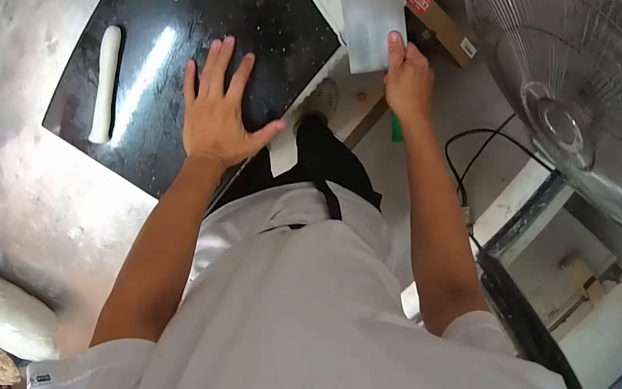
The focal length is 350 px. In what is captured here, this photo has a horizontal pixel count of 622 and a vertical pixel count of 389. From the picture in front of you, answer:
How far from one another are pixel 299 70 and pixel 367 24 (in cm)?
11.6

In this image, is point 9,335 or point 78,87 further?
point 9,335

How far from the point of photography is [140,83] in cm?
42.5

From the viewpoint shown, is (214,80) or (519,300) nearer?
(214,80)

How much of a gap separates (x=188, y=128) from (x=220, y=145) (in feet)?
0.17

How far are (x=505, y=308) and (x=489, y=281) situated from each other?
0.09m

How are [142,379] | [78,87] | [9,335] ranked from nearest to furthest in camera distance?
1. [142,379]
2. [78,87]
3. [9,335]

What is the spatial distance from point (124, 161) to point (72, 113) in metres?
0.11

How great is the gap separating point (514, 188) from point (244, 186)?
2.842 feet

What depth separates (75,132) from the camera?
42.8 cm

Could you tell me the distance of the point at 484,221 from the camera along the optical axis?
0.67 meters

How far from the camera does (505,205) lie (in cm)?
67.6

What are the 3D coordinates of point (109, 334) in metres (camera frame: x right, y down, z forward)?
(-0.155, 0.112, 0.224)

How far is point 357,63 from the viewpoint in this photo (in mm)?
454

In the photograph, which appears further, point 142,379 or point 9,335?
point 9,335

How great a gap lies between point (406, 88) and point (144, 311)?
0.39 meters

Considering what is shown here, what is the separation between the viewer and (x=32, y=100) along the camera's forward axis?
0.41 metres

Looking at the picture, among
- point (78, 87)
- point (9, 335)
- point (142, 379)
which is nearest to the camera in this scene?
point (142, 379)

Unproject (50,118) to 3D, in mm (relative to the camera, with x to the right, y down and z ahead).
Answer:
(-398, -122, 417)

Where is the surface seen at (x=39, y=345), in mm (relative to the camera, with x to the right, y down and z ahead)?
(-582, 341, 535)

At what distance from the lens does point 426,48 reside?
36.82 inches

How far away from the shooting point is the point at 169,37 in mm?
396

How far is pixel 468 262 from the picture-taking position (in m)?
0.39
